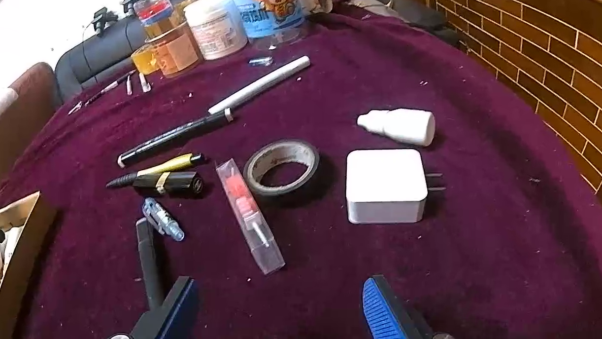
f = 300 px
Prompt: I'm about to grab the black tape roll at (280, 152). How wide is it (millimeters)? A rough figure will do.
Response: 56

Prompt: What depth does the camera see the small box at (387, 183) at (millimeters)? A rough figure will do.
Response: 178

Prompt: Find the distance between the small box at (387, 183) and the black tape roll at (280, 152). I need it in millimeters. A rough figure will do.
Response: 96

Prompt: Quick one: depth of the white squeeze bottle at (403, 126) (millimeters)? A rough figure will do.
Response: 213

